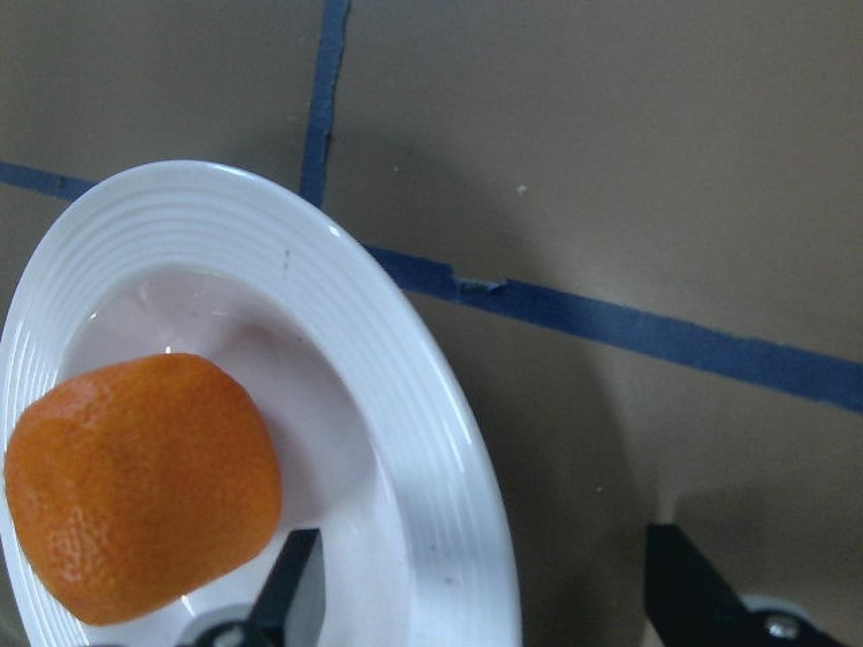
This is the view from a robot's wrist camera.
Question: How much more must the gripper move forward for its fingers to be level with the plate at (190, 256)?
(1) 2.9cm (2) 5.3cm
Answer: 1

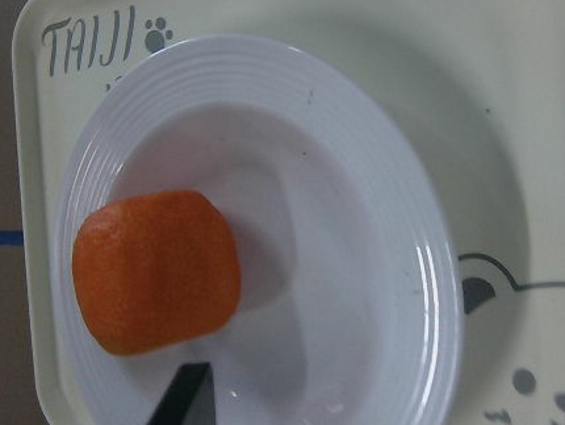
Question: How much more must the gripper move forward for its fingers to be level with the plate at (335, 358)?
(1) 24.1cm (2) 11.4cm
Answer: 2

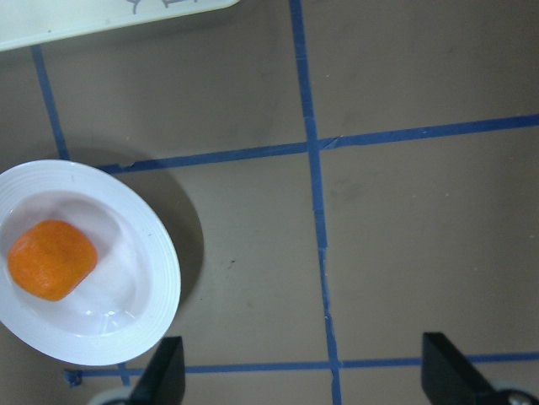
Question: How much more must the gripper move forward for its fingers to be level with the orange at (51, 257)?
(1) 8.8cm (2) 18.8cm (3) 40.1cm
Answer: 2

